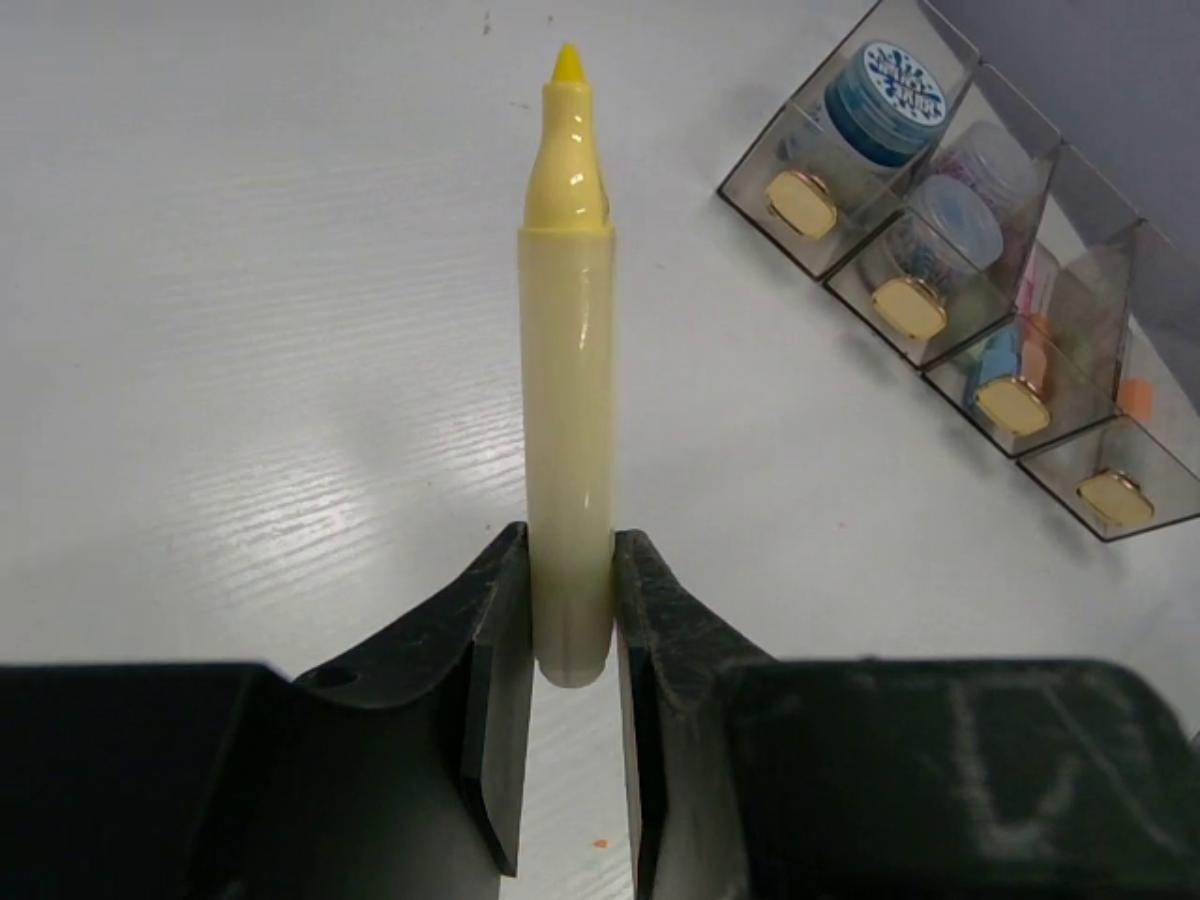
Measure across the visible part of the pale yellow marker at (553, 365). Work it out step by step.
Actual size: about 1.3 cm
Opposite edges: (522, 365), (612, 365)
Size in pixels = 612 - 522 = 90 px
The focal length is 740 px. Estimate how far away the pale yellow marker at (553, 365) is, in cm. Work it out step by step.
Depth = focal length * actual size / size in pixels = 740 * 1.3 / 90 = 10.7 cm
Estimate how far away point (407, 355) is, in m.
0.28
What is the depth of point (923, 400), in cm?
41.2
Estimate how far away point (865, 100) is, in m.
0.39
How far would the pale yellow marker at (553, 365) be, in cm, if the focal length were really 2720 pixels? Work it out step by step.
Depth = focal length * actual size / size in pixels = 2720 * 1.3 / 90 = 39.3 cm
